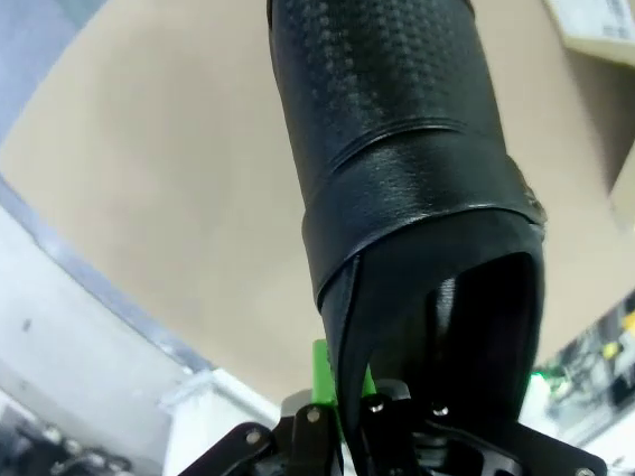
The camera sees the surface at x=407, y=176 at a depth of 9.1 centimetres.
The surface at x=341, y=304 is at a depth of 9.5 centimetres.
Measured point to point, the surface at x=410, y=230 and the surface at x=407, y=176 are 1.3 centimetres apart.
